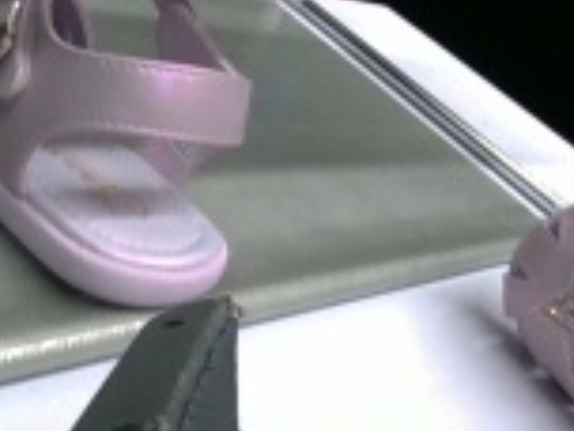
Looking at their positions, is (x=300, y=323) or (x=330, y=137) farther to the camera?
(x=330, y=137)

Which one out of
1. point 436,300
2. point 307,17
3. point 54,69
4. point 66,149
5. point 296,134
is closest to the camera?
point 54,69

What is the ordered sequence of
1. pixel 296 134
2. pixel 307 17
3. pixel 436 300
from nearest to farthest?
1. pixel 436 300
2. pixel 296 134
3. pixel 307 17

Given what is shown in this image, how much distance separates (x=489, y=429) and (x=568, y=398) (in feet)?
0.167

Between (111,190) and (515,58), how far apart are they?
1.168 m

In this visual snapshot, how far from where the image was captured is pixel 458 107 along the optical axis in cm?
51.1

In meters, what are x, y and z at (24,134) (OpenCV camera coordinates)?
(-0.063, -0.019, 0.209)

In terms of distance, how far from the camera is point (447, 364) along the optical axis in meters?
0.271

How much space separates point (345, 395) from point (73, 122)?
10.6 cm

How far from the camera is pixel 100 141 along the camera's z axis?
0.826ft

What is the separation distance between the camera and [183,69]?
196 mm

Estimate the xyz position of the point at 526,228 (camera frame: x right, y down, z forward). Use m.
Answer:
(0.114, 0.006, 0.381)

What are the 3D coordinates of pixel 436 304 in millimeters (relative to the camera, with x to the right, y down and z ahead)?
(56, 33, 301)

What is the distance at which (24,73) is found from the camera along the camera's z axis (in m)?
0.204

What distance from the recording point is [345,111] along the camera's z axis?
16.10 inches

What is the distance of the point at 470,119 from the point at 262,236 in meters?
0.258

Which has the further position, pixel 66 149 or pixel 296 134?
pixel 296 134

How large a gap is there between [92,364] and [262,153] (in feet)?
0.488

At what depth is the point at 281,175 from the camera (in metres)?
0.327

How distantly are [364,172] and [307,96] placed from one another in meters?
0.064

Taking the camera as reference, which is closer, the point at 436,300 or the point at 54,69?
the point at 54,69

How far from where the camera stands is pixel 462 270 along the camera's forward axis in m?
0.329

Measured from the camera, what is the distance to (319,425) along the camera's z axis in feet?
0.727
